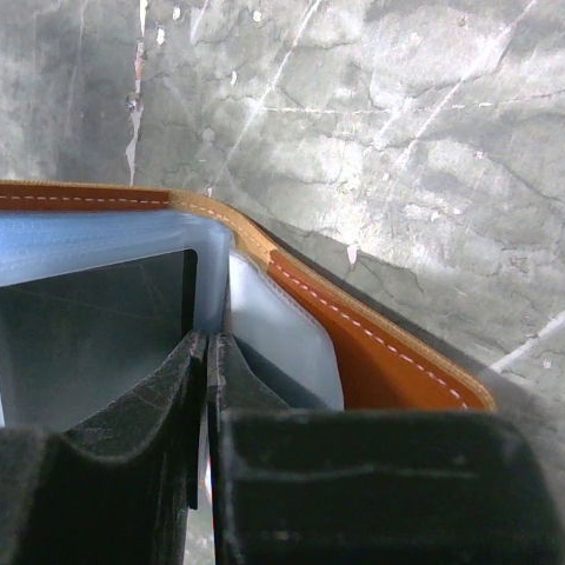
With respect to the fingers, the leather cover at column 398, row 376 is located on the right.
